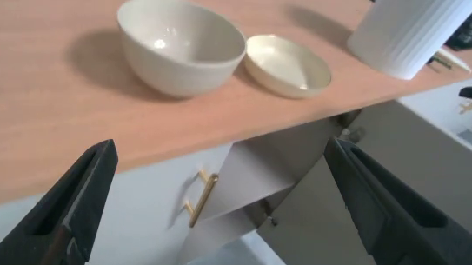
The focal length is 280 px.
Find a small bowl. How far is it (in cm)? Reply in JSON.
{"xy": [183, 43], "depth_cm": 37.1}
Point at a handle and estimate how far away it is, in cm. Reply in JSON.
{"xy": [211, 181], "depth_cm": 38.7}
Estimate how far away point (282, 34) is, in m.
0.573
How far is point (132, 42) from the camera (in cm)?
26.9
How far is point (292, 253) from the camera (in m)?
0.892
